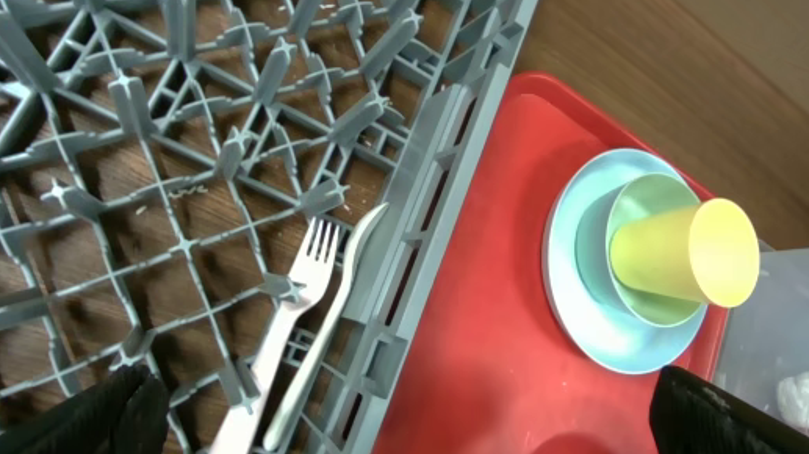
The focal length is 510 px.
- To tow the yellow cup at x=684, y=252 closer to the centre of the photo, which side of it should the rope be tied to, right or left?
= left
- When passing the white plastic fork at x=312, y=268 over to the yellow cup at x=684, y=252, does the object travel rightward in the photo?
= yes
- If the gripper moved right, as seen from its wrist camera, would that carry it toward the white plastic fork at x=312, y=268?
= no
